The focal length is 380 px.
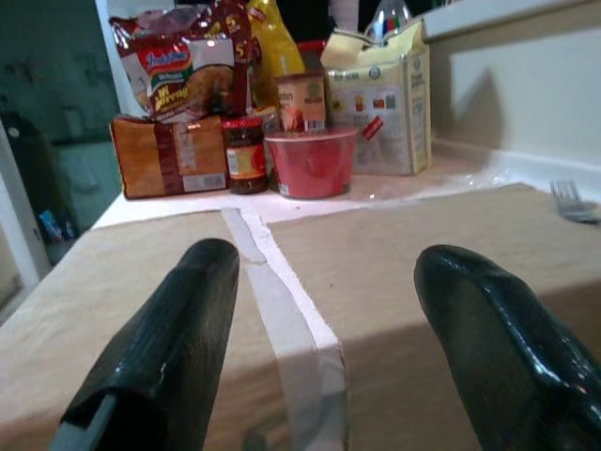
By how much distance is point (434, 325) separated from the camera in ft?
0.32

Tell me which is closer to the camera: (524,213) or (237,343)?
(237,343)

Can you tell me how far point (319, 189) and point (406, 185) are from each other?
13.2 centimetres

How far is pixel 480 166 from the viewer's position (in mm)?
586

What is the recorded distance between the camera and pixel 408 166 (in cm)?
59.7

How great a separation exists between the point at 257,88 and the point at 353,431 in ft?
1.80

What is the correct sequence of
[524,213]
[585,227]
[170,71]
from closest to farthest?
[585,227] → [524,213] → [170,71]

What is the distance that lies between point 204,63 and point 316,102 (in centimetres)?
18.1

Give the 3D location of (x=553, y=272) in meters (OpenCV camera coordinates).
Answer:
(0.182, 0.035, 0.280)

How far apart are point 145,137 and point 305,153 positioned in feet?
0.85

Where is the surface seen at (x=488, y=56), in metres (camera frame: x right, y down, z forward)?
(0.270, -0.246, 0.560)

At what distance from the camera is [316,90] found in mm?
518

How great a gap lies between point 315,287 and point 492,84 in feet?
1.50

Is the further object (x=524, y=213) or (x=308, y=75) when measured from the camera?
(x=308, y=75)

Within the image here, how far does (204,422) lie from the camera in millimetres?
74

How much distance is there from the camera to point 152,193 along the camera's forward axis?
61.3 cm

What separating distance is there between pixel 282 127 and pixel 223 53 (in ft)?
0.44

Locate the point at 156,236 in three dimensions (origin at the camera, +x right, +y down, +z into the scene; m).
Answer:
(-0.168, 0.013, 0.434)

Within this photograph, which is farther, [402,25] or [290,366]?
[402,25]

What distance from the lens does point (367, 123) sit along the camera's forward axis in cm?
60.1

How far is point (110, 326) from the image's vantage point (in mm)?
261

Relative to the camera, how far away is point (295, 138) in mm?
493

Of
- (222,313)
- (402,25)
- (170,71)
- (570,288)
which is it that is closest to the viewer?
(222,313)
